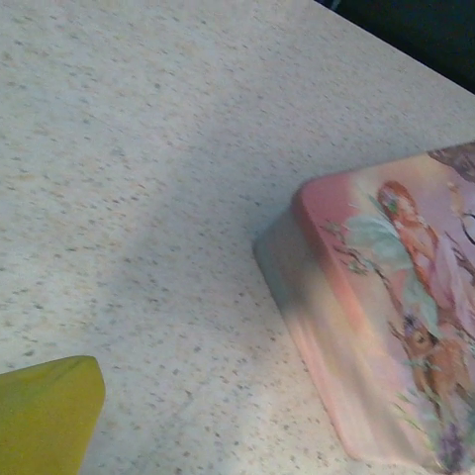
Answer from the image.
The pink box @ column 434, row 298 is positioned to the gripper's right.
Moving straight along its axis, the tool tip reaches the level of the pink box after 12.8 cm.
